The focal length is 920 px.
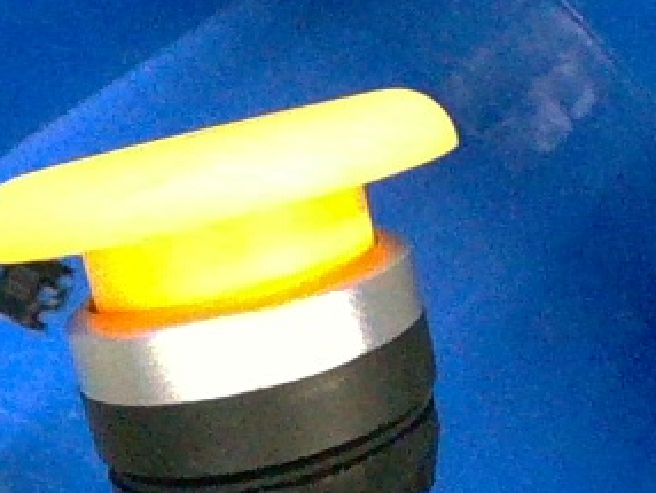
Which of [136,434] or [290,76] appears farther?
[290,76]

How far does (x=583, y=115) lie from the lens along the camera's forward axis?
1.583 ft

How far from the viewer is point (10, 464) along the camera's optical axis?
0.293 m

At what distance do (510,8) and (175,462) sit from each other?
453 millimetres

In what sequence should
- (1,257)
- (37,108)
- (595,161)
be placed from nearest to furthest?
(1,257) < (37,108) < (595,161)

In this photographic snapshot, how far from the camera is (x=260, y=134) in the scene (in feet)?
0.233

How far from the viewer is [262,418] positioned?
2.79 inches

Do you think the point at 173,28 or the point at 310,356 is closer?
the point at 310,356

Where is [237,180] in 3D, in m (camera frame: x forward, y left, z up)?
(0.069, 0.007, 0.005)

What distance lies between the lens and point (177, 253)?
72 mm

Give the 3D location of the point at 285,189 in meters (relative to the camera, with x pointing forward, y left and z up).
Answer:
(0.070, 0.003, 0.004)

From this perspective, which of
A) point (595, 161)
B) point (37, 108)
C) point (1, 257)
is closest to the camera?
point (1, 257)

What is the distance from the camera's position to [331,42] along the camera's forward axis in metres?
0.427

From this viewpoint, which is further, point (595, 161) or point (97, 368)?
point (595, 161)

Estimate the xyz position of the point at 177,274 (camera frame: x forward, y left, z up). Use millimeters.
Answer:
(73, 12, -2)

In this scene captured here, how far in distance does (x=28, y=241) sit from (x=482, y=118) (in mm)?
397

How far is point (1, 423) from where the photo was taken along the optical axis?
0.973 feet

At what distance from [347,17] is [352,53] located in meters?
0.020

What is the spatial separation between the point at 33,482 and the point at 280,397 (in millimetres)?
250

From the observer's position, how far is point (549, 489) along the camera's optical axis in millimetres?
372

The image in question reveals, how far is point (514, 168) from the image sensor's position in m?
0.445
